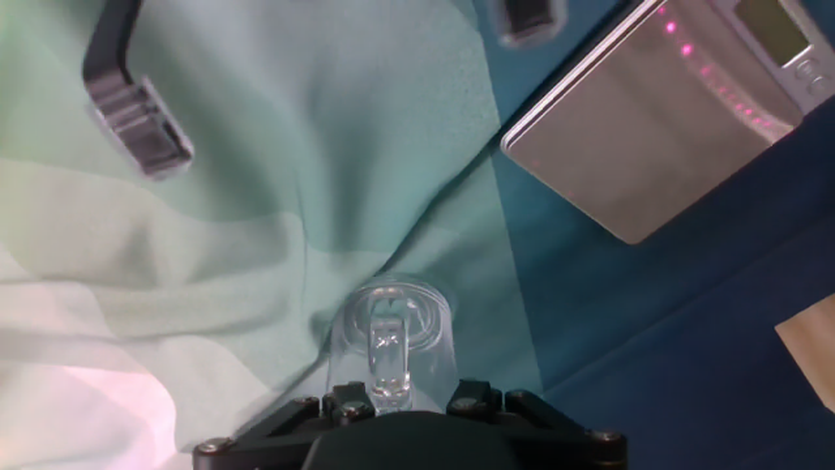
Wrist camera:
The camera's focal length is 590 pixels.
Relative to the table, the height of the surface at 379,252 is 0.7 inches.
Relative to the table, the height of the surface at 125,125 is 5.5 inches.
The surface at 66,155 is 0.0 inches above the table.
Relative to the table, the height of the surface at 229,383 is 0.7 inches.
